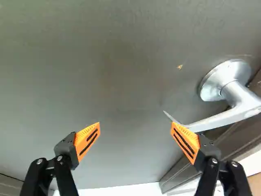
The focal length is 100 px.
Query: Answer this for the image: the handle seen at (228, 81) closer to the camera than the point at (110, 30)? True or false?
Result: False.
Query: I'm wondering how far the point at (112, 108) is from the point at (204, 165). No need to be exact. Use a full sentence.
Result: The Euclidean distance from the point at (204, 165) to the point at (112, 108) measures 17cm.
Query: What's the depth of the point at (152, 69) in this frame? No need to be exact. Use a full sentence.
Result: The camera sees the point at (152, 69) at a depth of 15cm.
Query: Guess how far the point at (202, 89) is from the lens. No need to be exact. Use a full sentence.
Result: The camera depth at the point at (202, 89) is 18cm.
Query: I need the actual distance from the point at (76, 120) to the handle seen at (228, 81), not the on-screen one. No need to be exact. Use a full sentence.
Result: Measured in 3D, the distance from the point at (76, 120) to the handle seen at (228, 81) is 30cm.
